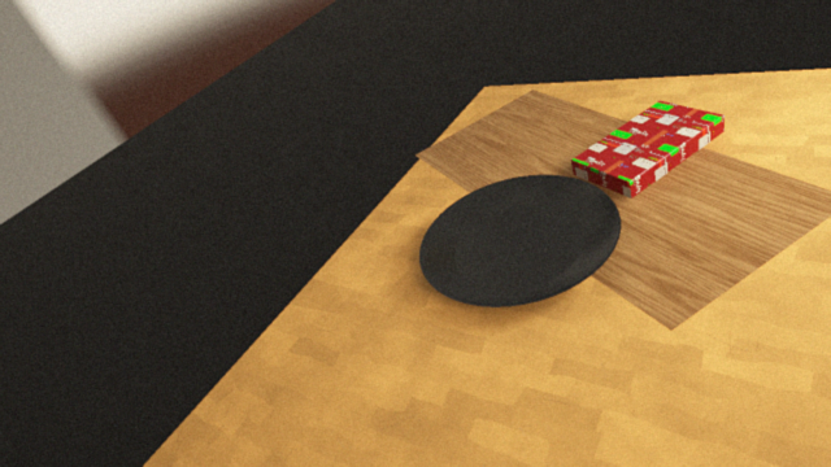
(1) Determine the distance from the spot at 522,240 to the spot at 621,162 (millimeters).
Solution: 174
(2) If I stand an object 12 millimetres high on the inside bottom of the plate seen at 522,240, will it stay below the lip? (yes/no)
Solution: yes
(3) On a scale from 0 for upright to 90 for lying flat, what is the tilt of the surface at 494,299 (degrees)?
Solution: 66
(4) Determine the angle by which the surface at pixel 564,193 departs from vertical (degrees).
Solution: 68
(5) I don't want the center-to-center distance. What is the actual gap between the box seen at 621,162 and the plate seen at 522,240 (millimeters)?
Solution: 22
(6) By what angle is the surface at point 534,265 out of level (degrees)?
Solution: 0
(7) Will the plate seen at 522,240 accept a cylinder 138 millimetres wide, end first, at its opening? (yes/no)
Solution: yes
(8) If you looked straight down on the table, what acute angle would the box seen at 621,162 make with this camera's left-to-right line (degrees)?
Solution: 32
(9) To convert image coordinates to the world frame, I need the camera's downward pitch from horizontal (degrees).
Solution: 35
